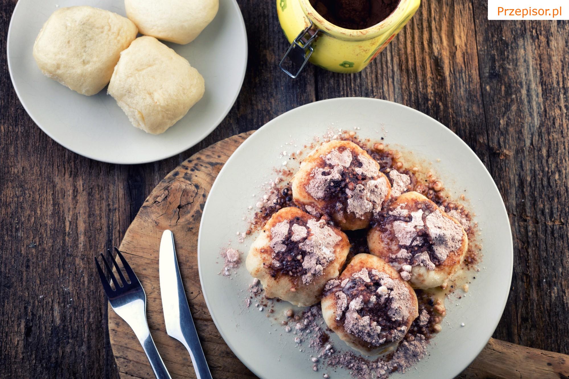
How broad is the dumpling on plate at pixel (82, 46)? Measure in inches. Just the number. 2.7
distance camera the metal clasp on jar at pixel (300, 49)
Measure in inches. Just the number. 15.4
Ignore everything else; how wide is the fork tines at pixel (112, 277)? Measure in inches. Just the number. 1.0
